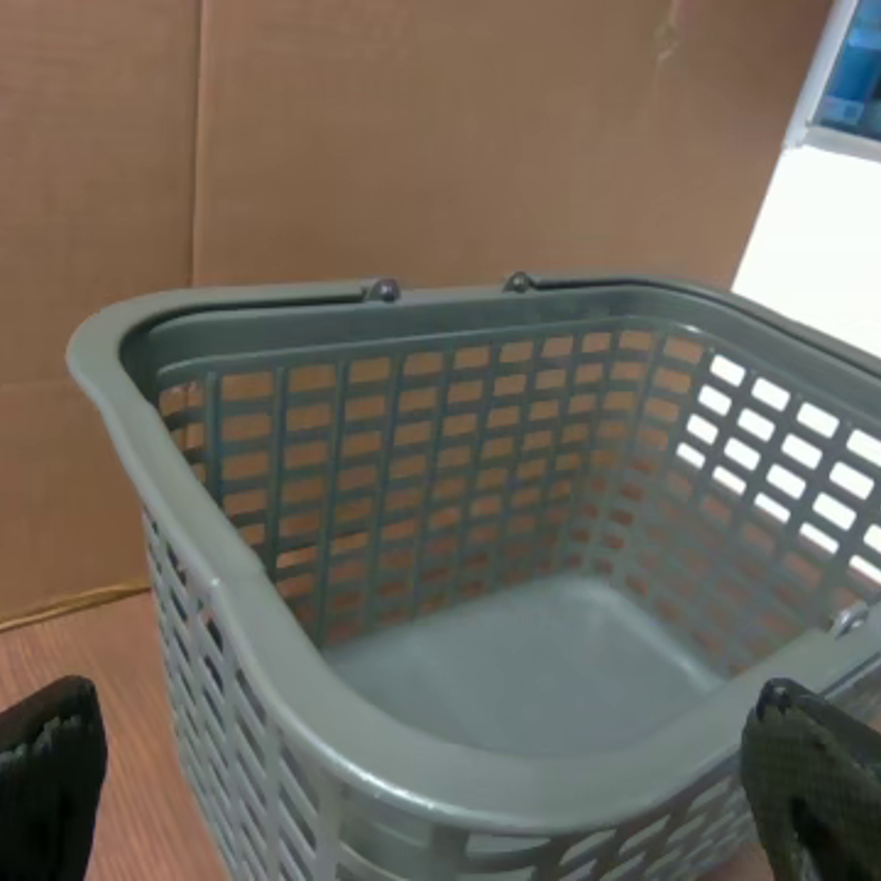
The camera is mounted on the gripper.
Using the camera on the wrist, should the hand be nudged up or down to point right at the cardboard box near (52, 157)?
Up.
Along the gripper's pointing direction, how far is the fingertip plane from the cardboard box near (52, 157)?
36.1cm.
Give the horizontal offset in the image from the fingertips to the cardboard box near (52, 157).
19.1cm left.
